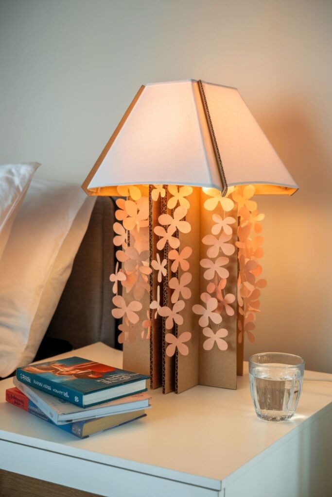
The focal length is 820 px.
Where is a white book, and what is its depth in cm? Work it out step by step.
Location: (78, 412)
Edges: (15, 386), (147, 407)
Apparent span = sqrt((147 - 15)**2 + (407 - 386)**2) = 134 px
True span ~ 17.7 cm
Distance = focal length * true span / apparent span = 820 * 17.7 / 134 = 108.3 cm
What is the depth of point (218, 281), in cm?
124.9
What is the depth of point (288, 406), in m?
1.105
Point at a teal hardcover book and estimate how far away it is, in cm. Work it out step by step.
Location: (81, 380)
Edges: (16, 374), (145, 387)
Apparent span = sqrt((145 - 16)**2 + (387 - 374)**2) = 130 px
True span ~ 17.7 cm
Distance = focal length * true span / apparent span = 820 * 17.7 / 130 = 111.6 cm
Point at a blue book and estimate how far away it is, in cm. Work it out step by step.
Location: (78, 425)
Edges: (7, 401), (143, 417)
Apparent span = sqrt((143 - 7)**2 + (417 - 401)**2) = 137 px
True span ~ 18.1 cm
Distance = focal length * true span / apparent span = 820 * 18.1 / 137 = 108.3 cm
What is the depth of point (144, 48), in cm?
158.2
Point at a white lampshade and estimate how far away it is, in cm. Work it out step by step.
Location: (188, 143)
Edges: (108, 142), (270, 145)
Apparent span = sqrt((270 - 108)**2 + (145 - 142)**2) = 162 px
True span ~ 23.3 cm
Distance = focal length * true span / apparent span = 820 * 23.3 / 162 = 117.9 cm
